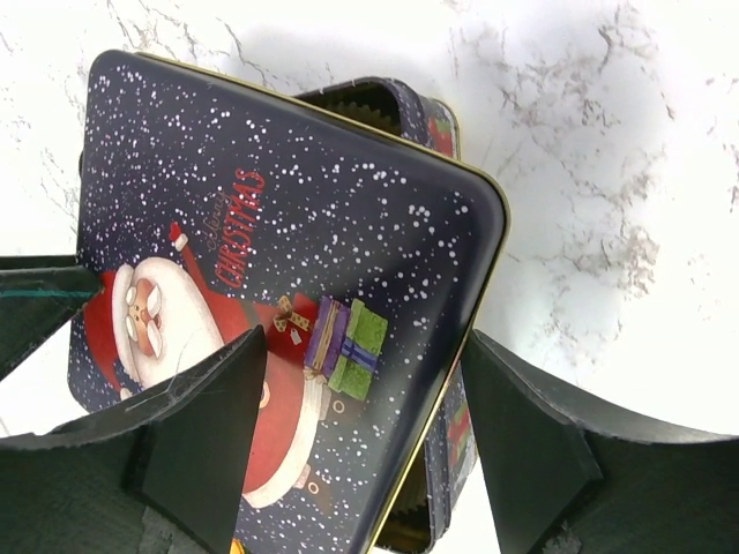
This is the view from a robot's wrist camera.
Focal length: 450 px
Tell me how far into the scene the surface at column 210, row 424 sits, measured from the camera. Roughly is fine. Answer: Maybe 10 centimeters.
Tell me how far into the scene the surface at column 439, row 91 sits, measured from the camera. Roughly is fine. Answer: Maybe 18 centimeters.
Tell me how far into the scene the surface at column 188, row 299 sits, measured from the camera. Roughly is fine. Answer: Maybe 17 centimeters.
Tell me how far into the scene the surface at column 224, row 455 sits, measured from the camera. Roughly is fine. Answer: Maybe 10 centimeters.
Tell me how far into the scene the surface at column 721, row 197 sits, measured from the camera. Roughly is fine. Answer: Maybe 15 centimeters.
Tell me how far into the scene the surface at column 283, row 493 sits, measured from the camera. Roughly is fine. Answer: Maybe 16 centimeters.
